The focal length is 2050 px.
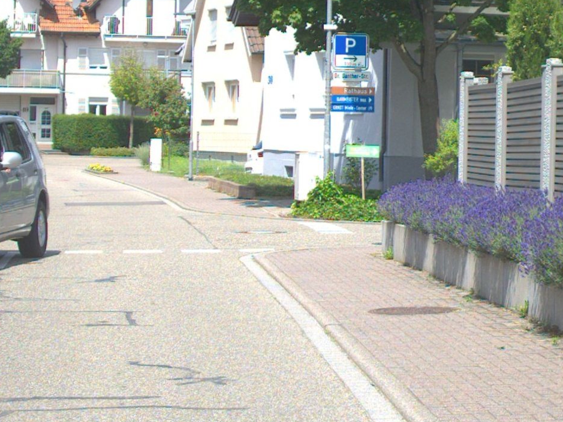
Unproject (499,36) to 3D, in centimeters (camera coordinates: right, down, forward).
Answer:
(422, -335, 3972)

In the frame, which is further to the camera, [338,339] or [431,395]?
[338,339]

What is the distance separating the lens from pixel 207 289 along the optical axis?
20361mm

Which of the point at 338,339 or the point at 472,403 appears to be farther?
the point at 338,339

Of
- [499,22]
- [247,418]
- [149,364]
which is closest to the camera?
[247,418]

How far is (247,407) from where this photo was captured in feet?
38.7

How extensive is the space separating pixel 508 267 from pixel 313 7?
66.6 ft

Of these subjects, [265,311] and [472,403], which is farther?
[265,311]

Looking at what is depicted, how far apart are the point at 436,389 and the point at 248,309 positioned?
6.06 m

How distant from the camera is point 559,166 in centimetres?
1876

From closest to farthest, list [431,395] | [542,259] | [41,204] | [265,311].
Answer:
[431,395] → [542,259] → [265,311] → [41,204]

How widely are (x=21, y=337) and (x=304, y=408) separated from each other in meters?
4.55

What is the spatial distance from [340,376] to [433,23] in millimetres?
24916

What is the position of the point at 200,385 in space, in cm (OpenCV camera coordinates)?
(-50, 108, 1278)

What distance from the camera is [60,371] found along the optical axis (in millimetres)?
13510

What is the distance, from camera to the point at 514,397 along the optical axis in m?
11.8

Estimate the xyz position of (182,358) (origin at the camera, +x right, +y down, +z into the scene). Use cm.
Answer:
(-69, 102, 1437)

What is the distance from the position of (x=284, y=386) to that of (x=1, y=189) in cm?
1012

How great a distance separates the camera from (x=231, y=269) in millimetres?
23153

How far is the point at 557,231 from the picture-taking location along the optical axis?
47.7 ft

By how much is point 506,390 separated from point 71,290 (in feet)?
28.5

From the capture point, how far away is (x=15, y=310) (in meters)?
17.8

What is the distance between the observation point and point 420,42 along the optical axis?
4007 cm
